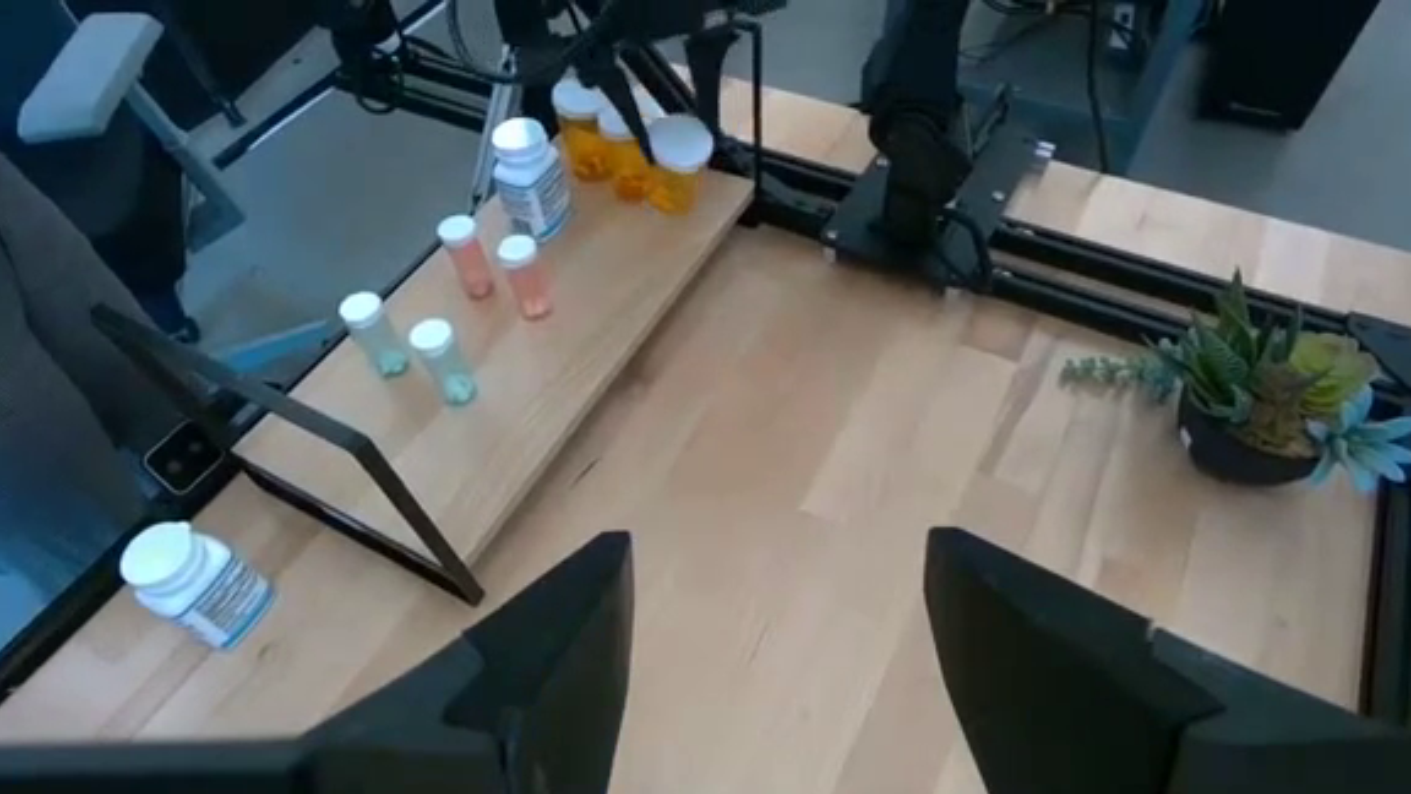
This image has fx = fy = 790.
In this wrist-camera shot, is the cap located at column 677, row 133 to the right or the left of the white bottle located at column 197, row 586?
[A] left [B] right
B
Is the white bottle too wide for a 20 millimetres grip?
[A] Yes [B] No
A
I need the image direction: is the cap located at column 677, row 133 up or down from the white bottle in this shot?
[A] down [B] up
B
